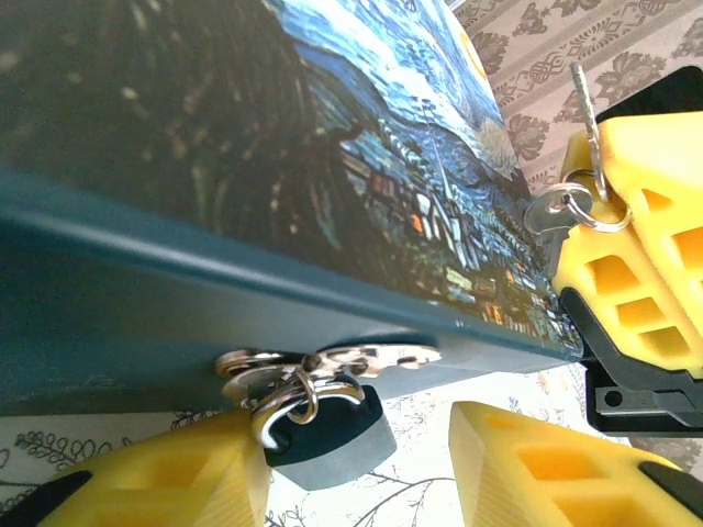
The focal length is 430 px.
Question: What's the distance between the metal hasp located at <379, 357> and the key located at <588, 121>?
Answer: Approx. 6.9 cm

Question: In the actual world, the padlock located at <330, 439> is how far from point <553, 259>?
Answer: Approx. 6.8 cm

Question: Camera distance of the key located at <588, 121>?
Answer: Approx. 9.1 cm

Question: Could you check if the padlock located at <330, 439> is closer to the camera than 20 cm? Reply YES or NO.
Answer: YES

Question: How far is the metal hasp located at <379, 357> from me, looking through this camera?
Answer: Approx. 6.5 cm

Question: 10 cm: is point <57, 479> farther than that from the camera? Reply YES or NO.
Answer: NO

